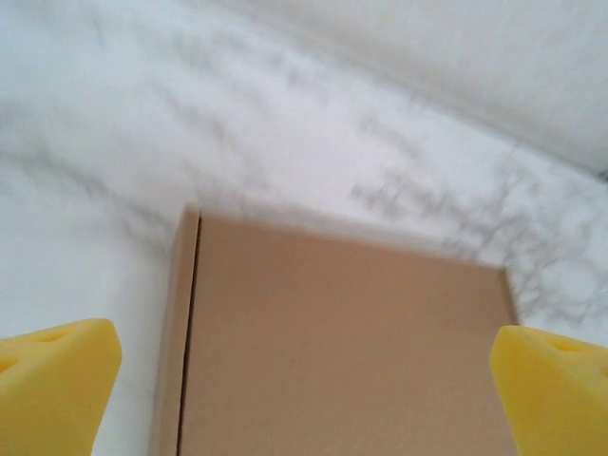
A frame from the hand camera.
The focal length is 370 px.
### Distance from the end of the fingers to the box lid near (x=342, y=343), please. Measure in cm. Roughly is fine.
15 cm

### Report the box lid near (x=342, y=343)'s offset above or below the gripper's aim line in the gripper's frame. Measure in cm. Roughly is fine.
down 11 cm

